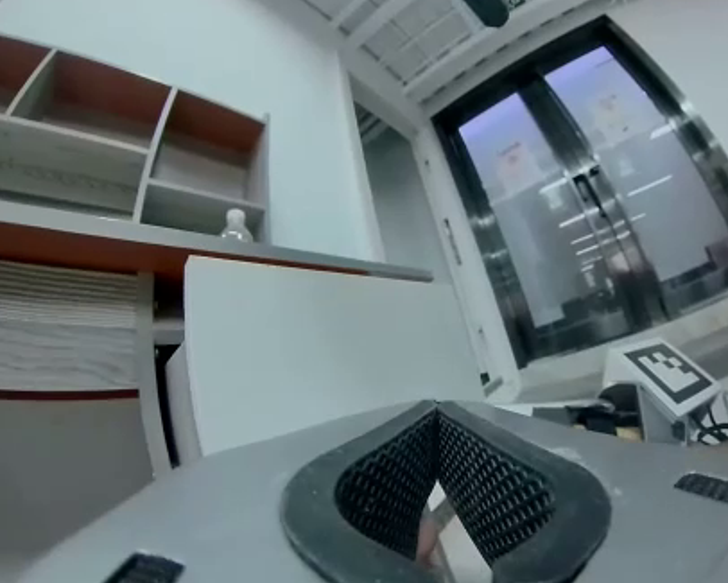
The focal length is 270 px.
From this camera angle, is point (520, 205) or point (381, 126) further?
point (381, 126)

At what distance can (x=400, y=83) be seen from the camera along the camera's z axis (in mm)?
1986

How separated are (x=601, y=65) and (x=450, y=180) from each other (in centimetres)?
162.2

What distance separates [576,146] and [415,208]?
1.40 meters

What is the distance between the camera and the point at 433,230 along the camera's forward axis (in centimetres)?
211.2

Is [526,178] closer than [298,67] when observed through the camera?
No

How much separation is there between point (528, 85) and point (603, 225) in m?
1.40

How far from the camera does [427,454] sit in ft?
0.32

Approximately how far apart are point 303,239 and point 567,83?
2.36 meters

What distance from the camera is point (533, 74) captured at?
157.8cm

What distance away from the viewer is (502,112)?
1808 millimetres

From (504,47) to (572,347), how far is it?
2.60 metres

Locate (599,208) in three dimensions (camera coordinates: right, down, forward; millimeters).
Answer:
(1547, -544, 1312)

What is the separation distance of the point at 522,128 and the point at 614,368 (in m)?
2.34

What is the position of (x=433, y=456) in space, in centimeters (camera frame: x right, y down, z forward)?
(2.5, 6.7, 9.8)

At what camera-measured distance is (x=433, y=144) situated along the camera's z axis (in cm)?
195.6

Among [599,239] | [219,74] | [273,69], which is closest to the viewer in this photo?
[219,74]

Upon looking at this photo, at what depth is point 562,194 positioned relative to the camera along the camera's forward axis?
1.50 meters

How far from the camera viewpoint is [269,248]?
20.3cm

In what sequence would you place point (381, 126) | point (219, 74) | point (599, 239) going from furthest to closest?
point (381, 126), point (599, 239), point (219, 74)

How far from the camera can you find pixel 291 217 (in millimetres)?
805

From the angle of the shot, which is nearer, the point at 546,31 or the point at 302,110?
the point at 302,110

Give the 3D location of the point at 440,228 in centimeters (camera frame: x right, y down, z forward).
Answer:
(52.9, -44.6, 181.9)
